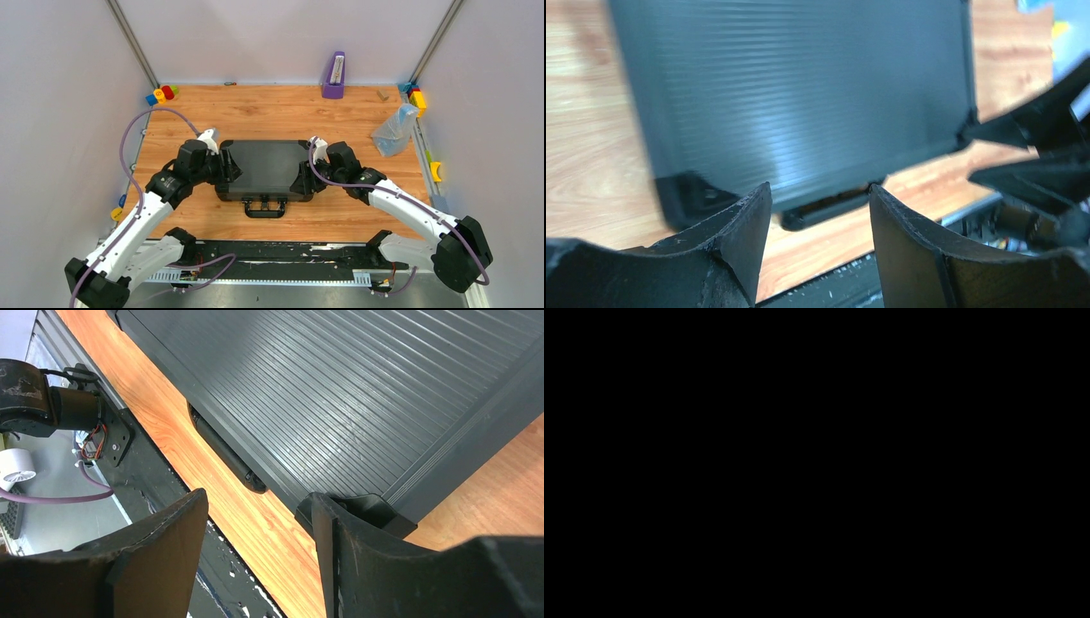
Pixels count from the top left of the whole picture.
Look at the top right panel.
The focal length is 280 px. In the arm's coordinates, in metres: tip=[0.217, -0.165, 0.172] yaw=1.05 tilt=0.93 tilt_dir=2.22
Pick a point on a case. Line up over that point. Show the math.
Case: at (803, 83)
Spot straight below the gripper: (780, 175)
Gap right in the image ≈ 0.017 m
Gap up in the image ≈ 0.069 m
Image right, in the arm's axes = (cos(yaw), sin(yaw)) = (cos(1.05), sin(1.05)) = (0.498, 0.867)
Image up, in the arm's axes = (-sin(yaw), cos(yaw)) = (-0.867, 0.498)
Move = gap right × image right + gap up × image up = 0.017 × (0.498, 0.867) + 0.069 × (-0.867, 0.498) = (-0.051, 0.049) m
Goal = tip + move = (0.217, -0.165) + (-0.051, 0.049) = (0.166, -0.116) m
Distance to move = √((-0.051)² + 0.049²) = 0.071 m
Already lined up (within 0.02 m)? 0.071 ≥ 0.02, so no
